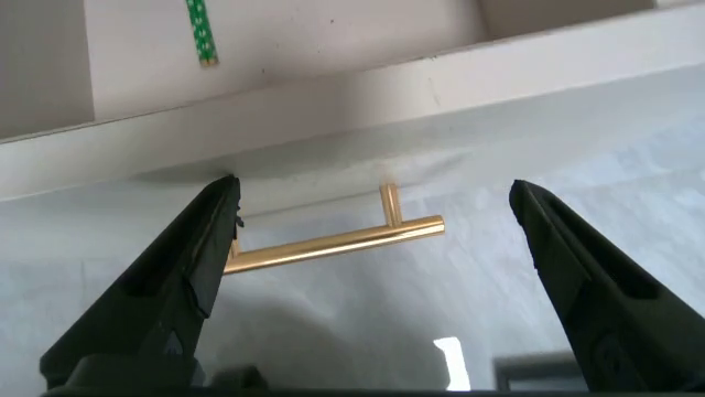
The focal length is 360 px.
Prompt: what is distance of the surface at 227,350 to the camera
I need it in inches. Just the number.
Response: 21.9

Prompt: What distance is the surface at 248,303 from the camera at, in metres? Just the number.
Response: 0.559

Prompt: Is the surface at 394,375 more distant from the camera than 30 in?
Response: No

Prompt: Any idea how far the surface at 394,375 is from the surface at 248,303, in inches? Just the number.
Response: 9.8

